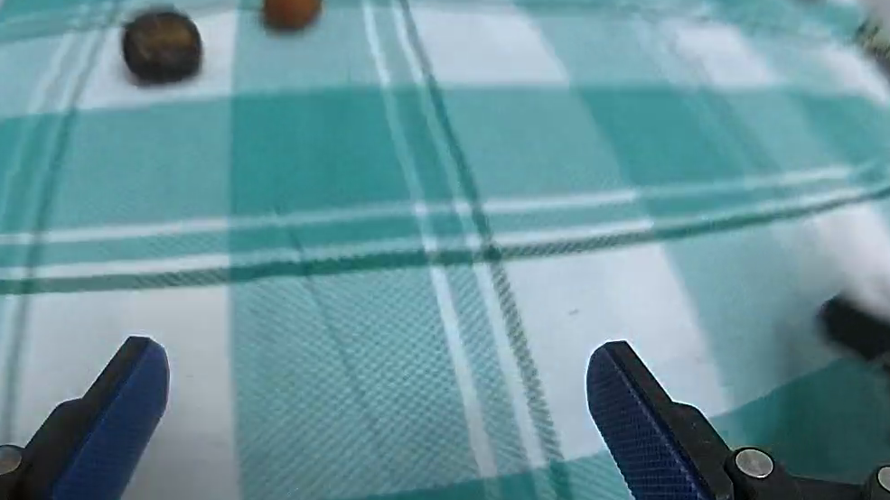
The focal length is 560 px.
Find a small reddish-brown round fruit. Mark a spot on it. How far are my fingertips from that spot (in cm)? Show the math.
Where the fingertips would meet: at (373, 335), depth ~ 13.1 cm
Small reddish-brown round fruit: at (293, 2), depth ~ 27.5 cm
Forward = object depth - fingertip depth = 27.5 - 13.1 = 14.4 cm
Right of the fingertips ~ -4.2 cm
Down from the fingertips ~ -13.2 cm
Total distance = sqrt(forward**2 + right**2 + down**2) = sqrt(14.4**2 + (-4.2)**2 + (-13.2)**2) = 20.0 cm
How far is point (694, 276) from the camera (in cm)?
20.0
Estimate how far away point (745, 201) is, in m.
0.23
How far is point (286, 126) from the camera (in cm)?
23.9
